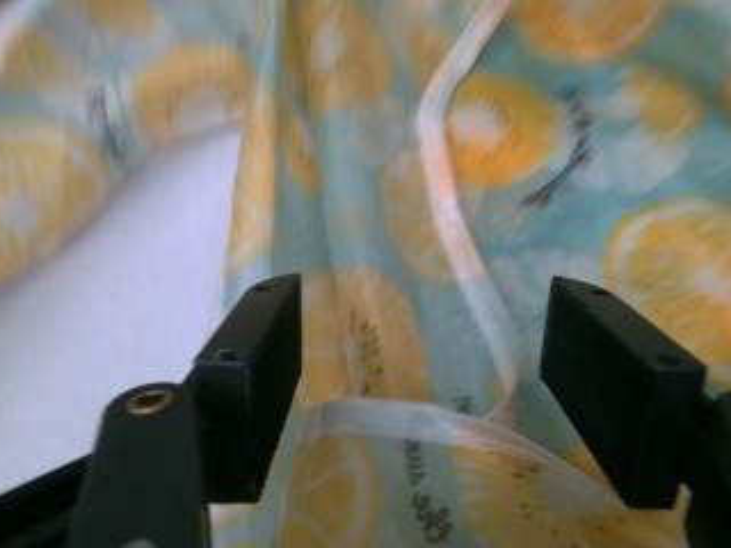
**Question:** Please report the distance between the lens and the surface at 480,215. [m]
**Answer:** 0.119 metres.

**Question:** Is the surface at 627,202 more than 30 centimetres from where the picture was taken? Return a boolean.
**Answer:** False

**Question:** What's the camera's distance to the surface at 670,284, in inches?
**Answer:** 4.2 inches.

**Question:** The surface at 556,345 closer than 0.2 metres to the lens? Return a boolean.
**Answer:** True

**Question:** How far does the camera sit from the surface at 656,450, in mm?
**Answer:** 67 millimetres.

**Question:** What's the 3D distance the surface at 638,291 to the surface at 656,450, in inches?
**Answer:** 2.1 inches.

